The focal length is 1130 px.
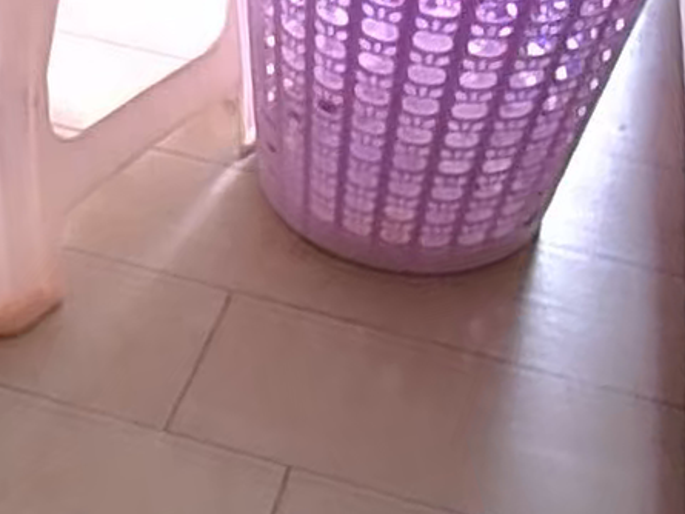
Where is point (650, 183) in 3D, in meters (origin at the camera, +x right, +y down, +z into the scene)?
(0.216, -0.052, 0.805)

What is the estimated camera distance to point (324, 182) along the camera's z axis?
0.669 meters

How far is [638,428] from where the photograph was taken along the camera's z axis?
645 mm

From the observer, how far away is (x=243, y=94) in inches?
29.58

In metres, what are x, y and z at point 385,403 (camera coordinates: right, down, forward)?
(0.023, 0.081, 0.632)

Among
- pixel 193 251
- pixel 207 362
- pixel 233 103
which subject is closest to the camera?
pixel 207 362

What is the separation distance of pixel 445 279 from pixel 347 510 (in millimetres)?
189

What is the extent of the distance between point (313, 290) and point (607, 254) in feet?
0.636

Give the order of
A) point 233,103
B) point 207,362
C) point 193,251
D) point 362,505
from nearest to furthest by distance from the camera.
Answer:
1. point 362,505
2. point 207,362
3. point 193,251
4. point 233,103

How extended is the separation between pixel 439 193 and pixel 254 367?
0.475 feet

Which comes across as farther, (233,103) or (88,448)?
(233,103)

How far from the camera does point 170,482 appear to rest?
1.879ft

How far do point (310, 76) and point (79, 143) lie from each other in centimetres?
13.6

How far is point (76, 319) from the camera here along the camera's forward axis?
65.3cm

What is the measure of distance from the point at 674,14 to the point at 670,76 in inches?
1.87

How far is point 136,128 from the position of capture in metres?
0.670

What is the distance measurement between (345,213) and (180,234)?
0.113 metres

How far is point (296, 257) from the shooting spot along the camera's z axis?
0.711m

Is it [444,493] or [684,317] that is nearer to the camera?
[444,493]

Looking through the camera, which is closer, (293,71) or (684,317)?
(293,71)

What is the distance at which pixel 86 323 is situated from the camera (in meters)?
0.652

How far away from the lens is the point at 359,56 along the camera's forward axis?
595mm

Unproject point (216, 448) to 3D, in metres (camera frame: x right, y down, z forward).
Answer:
(-0.066, 0.100, 0.593)
